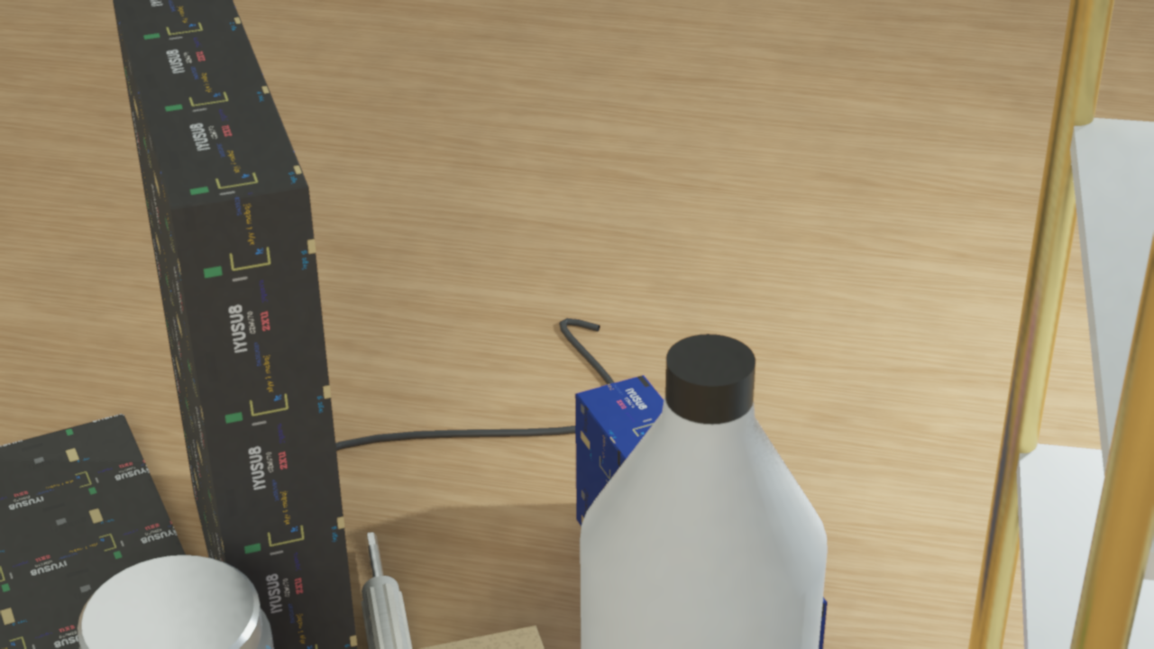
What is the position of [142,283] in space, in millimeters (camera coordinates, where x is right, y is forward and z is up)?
(-289, 1217, 27)

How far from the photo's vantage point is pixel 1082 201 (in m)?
0.654

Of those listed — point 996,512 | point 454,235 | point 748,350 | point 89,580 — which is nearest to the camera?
point 748,350

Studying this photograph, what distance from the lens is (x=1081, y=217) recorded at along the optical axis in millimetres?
653

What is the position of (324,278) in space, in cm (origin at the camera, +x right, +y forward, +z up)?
(-16.9, 122.0, 3.0)

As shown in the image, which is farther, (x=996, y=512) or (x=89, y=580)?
(x=89, y=580)

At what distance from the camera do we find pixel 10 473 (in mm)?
1038

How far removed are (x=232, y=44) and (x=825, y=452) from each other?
43.4 cm

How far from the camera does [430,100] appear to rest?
4.688 feet

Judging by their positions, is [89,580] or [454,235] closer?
[89,580]

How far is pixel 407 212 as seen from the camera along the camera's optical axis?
129.0cm

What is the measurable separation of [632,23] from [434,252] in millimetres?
386

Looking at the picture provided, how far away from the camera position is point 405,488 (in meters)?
1.041

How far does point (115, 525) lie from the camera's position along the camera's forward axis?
100.0 cm

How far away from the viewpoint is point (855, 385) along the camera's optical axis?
111.8cm

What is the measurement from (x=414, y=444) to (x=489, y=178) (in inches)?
12.32

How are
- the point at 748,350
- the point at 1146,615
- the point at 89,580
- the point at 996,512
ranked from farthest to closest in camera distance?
1. the point at 89,580
2. the point at 996,512
3. the point at 1146,615
4. the point at 748,350

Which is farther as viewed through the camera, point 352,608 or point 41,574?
point 41,574

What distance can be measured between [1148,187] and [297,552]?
39.7 centimetres

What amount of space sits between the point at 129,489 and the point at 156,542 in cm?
5.0

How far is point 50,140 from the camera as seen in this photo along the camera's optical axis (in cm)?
138.1

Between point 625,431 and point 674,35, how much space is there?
656 millimetres

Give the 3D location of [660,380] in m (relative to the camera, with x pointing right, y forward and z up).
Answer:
(0.051, 1.123, -0.035)
